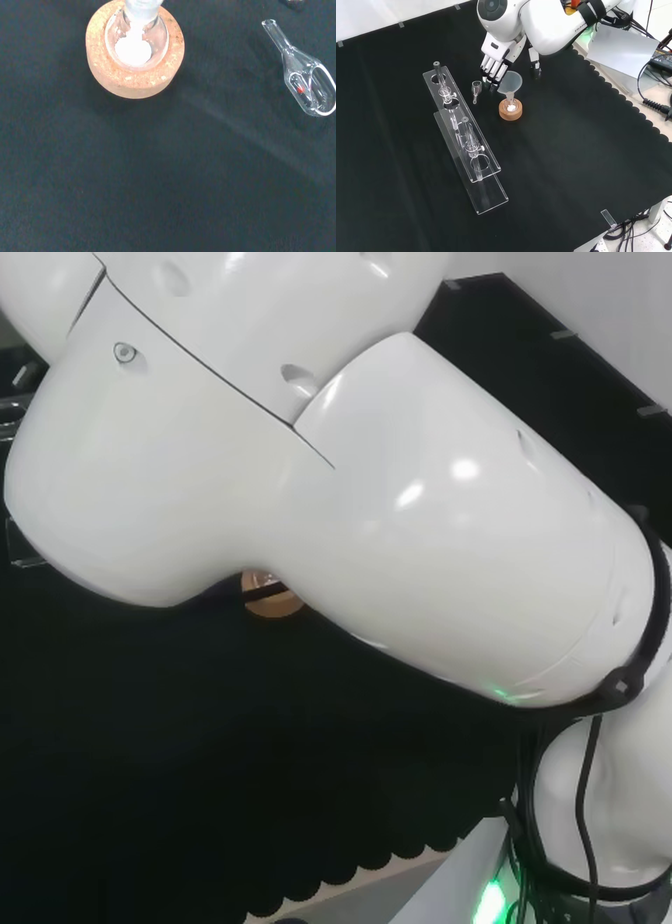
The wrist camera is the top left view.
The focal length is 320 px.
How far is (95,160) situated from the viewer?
0.260 meters

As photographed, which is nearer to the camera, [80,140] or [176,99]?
[80,140]

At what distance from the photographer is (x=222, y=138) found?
288 mm

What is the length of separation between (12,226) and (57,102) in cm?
9.9

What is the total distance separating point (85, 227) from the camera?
0.247 metres

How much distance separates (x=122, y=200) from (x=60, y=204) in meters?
0.046

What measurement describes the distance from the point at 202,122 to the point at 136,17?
0.367ft

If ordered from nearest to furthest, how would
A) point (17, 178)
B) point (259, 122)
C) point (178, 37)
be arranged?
point (17, 178)
point (178, 37)
point (259, 122)

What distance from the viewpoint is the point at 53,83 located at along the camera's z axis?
26.6 cm

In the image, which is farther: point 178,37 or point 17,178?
point 178,37

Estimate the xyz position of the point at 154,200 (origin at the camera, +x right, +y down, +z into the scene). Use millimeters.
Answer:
(-13, 60, 262)

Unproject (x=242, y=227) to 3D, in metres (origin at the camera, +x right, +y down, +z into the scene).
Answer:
(0.061, 0.086, 0.273)

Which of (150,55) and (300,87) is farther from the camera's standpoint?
(300,87)

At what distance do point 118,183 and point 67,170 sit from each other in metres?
0.041

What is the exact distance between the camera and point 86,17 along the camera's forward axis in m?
0.286

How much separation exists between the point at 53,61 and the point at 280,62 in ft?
0.698

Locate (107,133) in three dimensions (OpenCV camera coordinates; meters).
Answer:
(-0.052, 0.006, 0.266)

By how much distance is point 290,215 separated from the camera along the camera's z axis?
11.21 inches

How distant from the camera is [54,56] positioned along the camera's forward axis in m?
0.272

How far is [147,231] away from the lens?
25.6cm

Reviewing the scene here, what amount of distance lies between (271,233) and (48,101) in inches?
8.58

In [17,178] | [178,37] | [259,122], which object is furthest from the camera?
[259,122]

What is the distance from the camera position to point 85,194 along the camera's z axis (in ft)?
0.827
